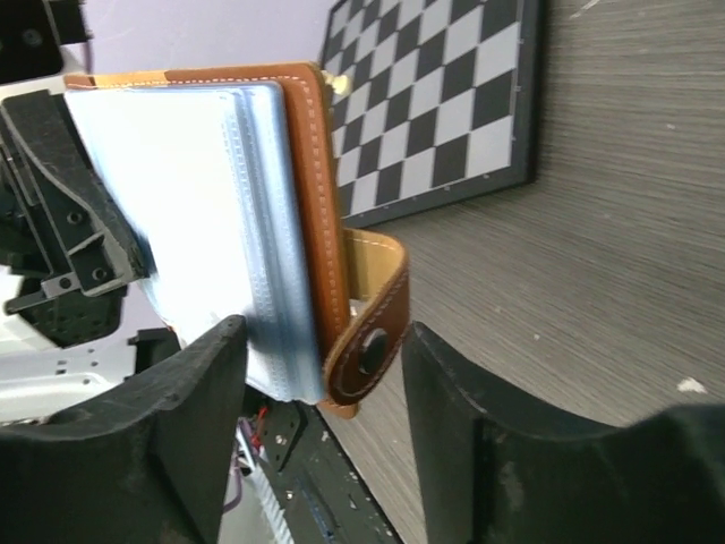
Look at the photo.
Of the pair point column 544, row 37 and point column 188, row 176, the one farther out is point column 544, row 37.
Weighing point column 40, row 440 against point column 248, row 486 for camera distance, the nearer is point column 40, row 440.
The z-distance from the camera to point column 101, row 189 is 19.9 centimetres.
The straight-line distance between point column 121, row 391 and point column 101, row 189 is 14.3 centimetres.
